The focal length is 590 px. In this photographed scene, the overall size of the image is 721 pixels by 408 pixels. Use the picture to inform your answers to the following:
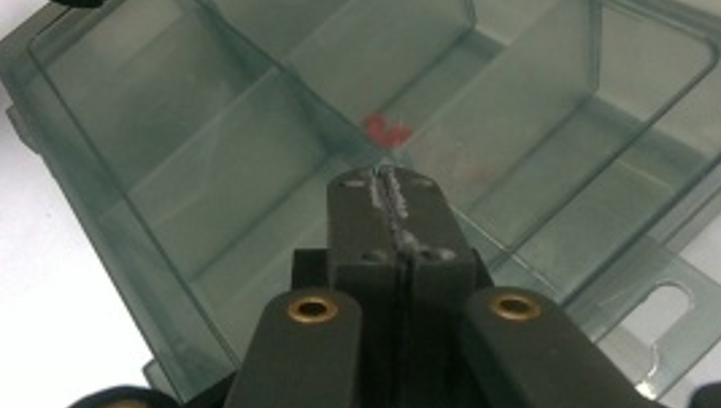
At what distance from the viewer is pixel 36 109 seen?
0.189 m

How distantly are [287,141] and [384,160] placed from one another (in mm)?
50

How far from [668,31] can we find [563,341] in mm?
105

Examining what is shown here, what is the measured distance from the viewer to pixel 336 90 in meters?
0.176

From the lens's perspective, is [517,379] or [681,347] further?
[681,347]

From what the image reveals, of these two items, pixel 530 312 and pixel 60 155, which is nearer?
pixel 530 312

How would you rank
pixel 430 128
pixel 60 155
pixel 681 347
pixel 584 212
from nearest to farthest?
pixel 681 347 → pixel 430 128 → pixel 584 212 → pixel 60 155

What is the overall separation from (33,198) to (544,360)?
22.7 centimetres

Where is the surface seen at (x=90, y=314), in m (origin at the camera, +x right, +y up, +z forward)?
(-0.090, -0.037, 0.190)

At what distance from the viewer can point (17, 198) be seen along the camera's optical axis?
9.24 inches

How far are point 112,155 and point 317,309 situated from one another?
14.6 centimetres

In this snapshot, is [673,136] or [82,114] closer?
[673,136]

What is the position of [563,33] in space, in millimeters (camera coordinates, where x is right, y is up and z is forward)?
(48, 40, 144)

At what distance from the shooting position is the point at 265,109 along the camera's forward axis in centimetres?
16.3

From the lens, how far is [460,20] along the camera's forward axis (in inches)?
7.55

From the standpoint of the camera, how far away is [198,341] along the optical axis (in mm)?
126

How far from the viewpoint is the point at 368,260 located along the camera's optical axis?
80mm

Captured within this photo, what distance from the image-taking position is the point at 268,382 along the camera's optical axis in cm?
5.9

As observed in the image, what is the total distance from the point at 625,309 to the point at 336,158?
4.13 inches

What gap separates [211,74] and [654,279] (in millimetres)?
153

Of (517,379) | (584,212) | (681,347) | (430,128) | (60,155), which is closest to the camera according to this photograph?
(517,379)

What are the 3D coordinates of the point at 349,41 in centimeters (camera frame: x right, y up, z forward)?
(-0.3, 4.6, 16.8)

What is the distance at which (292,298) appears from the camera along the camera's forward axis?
0.075 m
